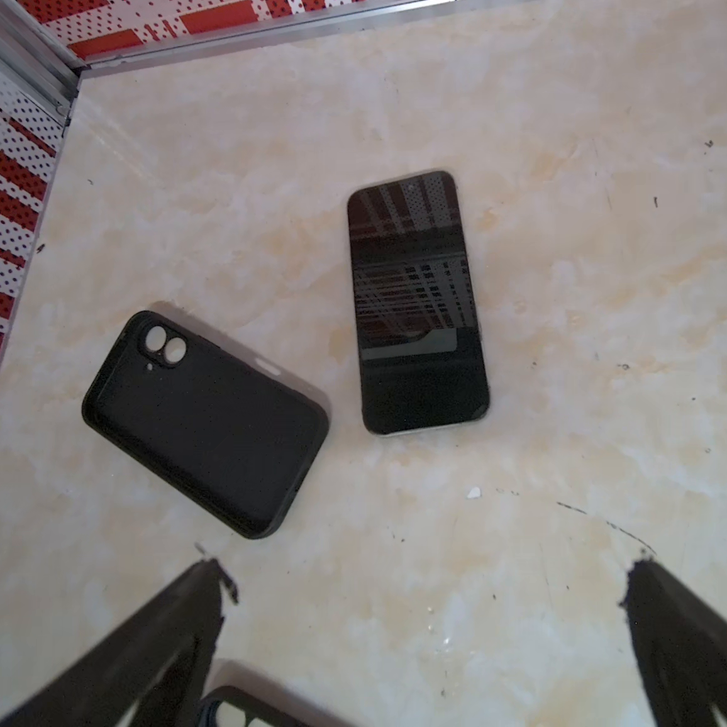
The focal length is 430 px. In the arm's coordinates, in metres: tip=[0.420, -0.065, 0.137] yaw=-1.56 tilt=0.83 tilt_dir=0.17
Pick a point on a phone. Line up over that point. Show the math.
Phone: pixel (419, 307)
Going straight down, the gripper lands at: (462, 546)
Gap right in the picture ≈ -0.019 m
Gap up in the picture ≈ 0.118 m
Picture right, in the arm's axes = (cos(yaw), sin(yaw)) = (cos(-1.56), sin(-1.56)) = (0.011, -1.000)
Picture up, in the arm's axes = (-sin(yaw), cos(yaw)) = (1.000, 0.011)
Move = gap right × picture right + gap up × picture up = -0.019 × (0.011, -1.000) + 0.118 × (1.000, 0.011) = (0.118, 0.020) m
Target = tip + move = (0.420, -0.065) + (0.118, 0.020) = (0.538, -0.045) m
Distance to move = √(0.118² + 0.020²) = 0.120 m
Lined up to begin with (within 0.02 m)? 0.120 ≥ 0.02, so no
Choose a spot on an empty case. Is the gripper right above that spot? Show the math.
Empty case: pixel (202, 423)
Going straight down, the gripper lands at: (462, 546)
Gap right in the picture ≈ -0.151 m
Gap up in the picture ≈ 0.063 m
Picture right, in the arm's axes = (cos(yaw), sin(yaw)) = (cos(-1.56), sin(-1.56)) = (0.011, -1.000)
Picture up, in the arm's axes = (-sin(yaw), cos(yaw)) = (1.000, 0.011)
Move = gap right × picture right + gap up × picture up = -0.151 × (0.011, -1.000) + 0.063 × (1.000, 0.011) = (0.061, 0.152) m
Target = tip + move = (0.420, -0.065) + (0.061, 0.152) = (0.481, 0.087) m
Distance to move = √(0.061² + 0.152²) = 0.164 m
Lined up (within 0.02 m)? 0.164 ≥ 0.02, so no
